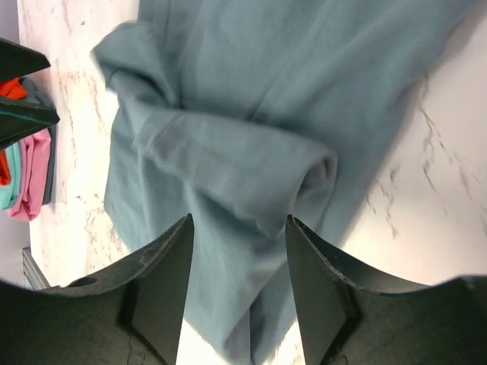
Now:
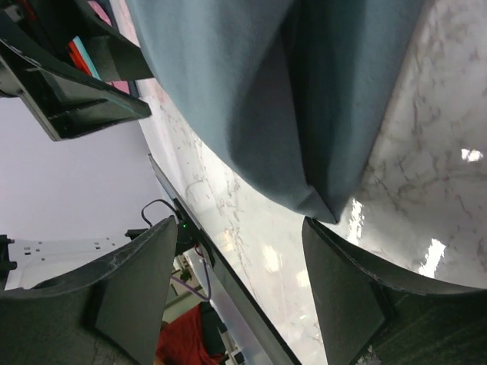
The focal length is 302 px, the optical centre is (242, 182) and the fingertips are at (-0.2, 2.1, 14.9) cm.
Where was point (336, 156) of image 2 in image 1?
[263, 339]
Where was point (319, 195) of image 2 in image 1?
[250, 357]
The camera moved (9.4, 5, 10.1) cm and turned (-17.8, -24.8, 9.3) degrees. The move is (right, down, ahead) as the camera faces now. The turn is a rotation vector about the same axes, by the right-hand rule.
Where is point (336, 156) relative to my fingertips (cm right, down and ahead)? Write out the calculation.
In image 1: (263, 339)
Lens distortion: small
With the camera's turn undone = (263, 339) rotated by (17.8, 24.8, -9.3) degrees = (418, 230)
Disparity in x = 418 - 336 = 82 px
Pixels from centre = 418 - 242 = 176 px
Depth = (focal length * move right - pixels from centre * move ahead) / disparity = (302 * 9.4 - 176 * 10.1) / 82 = (2838.8 - 1777.6) / 82 = 1061.2 / 82 = 12.9 cm
Right of the camera = (x - centre x) * depth / focal length = (336 - 242) * 12.9 / 302 = 4.0 cm
Down from the camera = (y - centre y) * depth / focal length = (156 - 182) * 12.9 / 302 = -1.1 cm
Offset = (right, down, depth) - fingertips = (4.0, -1.1, 12.9) - (-0.2, 2.1, 14.9) = (4.2, -3.2, -2.0) cm
If I closed now, would that point be between the fingertips? no
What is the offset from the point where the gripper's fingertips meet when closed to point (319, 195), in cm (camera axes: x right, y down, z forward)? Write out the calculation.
In image 1: (250, 357)
Lens distortion: small
With the camera's turn undone = (250, 357) rotated by (17.8, 24.8, -9.3) degrees = (404, 246)
Disparity in x = 404 - 319 = 85 px
Pixels from centre = 404 - 242 = 162 px
Depth = (focal length * move right - pixels from centre * move ahead) / disparity = (302 * 9.4 - 162 * 10.1) / 85 = (2838.8 - 1636.2) / 85 = 1202.6 / 85 = 14.1 cm
Right of the camera = (x - centre x) * depth / focal length = (319 - 242) * 14.1 / 302 = 3.6 cm
Down from the camera = (y - centre y) * depth / focal length = (195 - 182) * 14.1 / 302 = 0.6 cm
Offset = (right, down, depth) - fingertips = (3.6, 0.6, 14.1) - (-0.2, 2.1, 14.9) = (3.8, -1.5, -0.8) cm
If I closed now, would that point be between the fingertips? maybe
